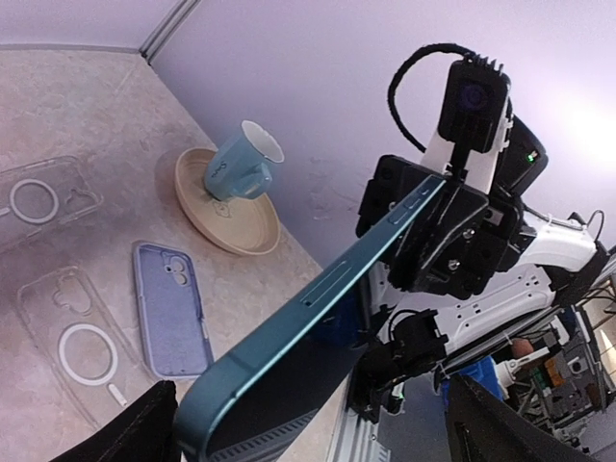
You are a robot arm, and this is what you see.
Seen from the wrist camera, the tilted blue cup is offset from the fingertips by 0.09 m left.
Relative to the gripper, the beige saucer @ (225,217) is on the left.
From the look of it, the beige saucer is 0.50 m from the camera.
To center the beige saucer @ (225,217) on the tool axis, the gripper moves 0.12 m left and 0.11 m down.
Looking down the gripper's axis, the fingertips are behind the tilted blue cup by 0.39 m.
